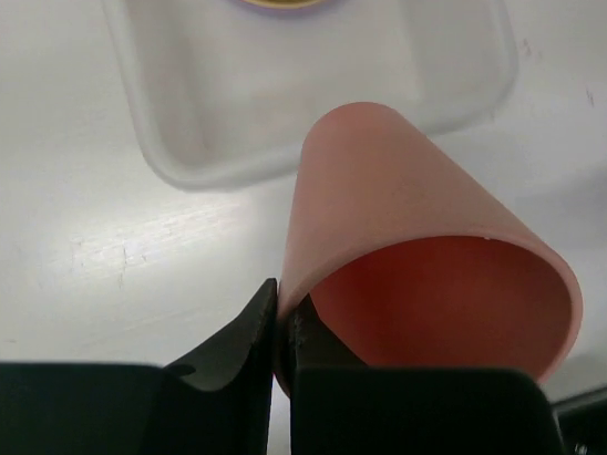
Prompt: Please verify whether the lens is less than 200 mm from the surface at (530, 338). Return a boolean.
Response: true

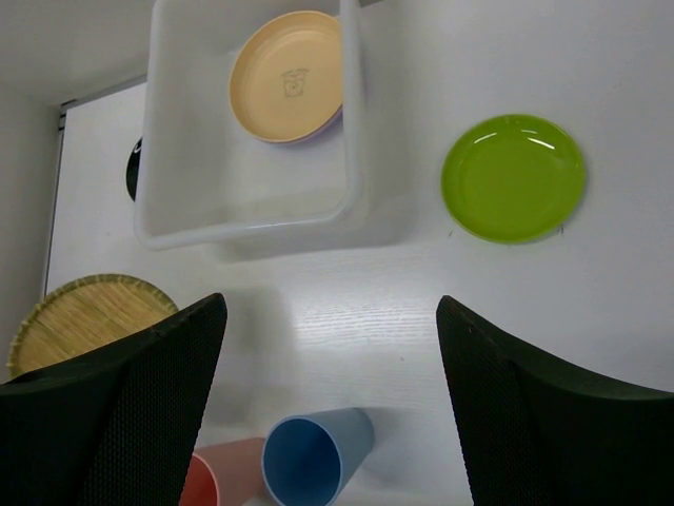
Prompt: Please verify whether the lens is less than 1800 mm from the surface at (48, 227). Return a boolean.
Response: true

